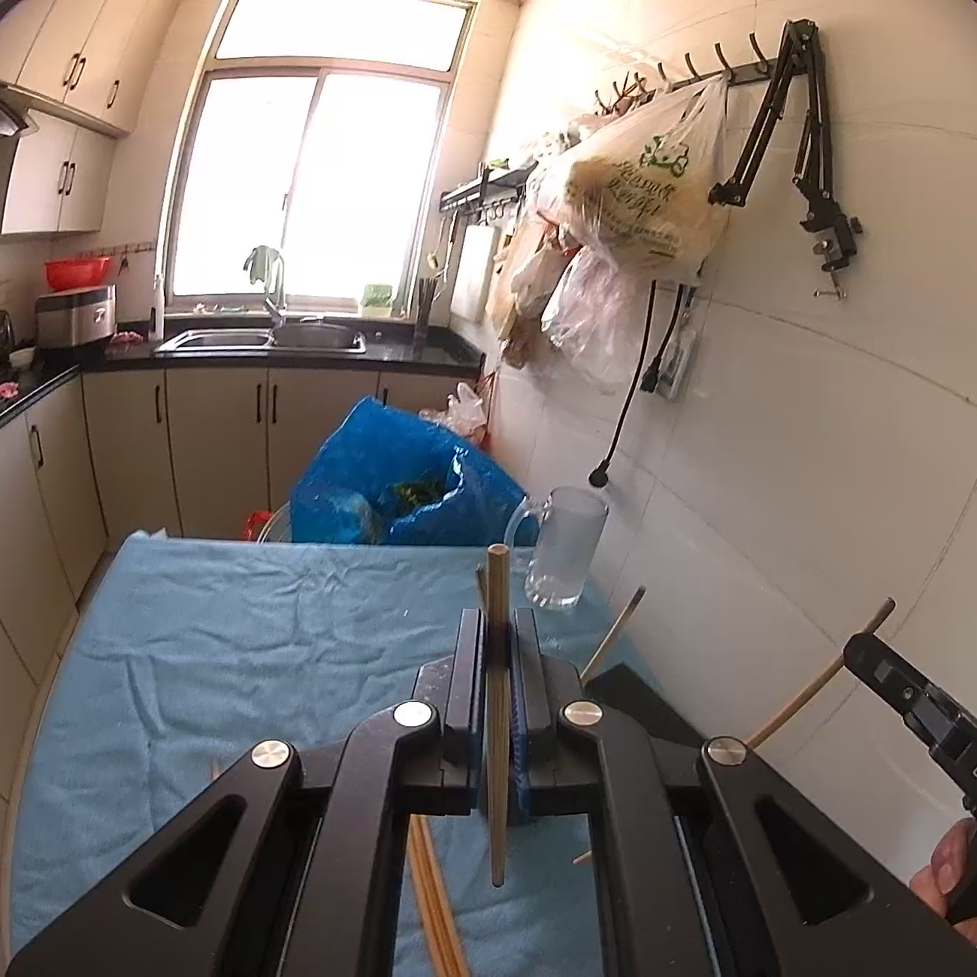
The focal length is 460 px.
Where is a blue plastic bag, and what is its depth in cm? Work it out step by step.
Position in the image: (345, 500)
Endpoints: (308, 469), (507, 475)
Apparent size = sqrt((507 - 308)^2 + (475 - 469)^2) = 199 px
Physical size ≈ 38.8 cm
Depth = focal length * physical size / apparent size = 460 * 38.8 / 199 = 89.7 cm
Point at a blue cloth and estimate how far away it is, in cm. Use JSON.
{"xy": [203, 652], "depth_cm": 41.1}
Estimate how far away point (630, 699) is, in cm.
48.4
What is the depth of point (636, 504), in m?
0.77
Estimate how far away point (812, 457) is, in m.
0.44
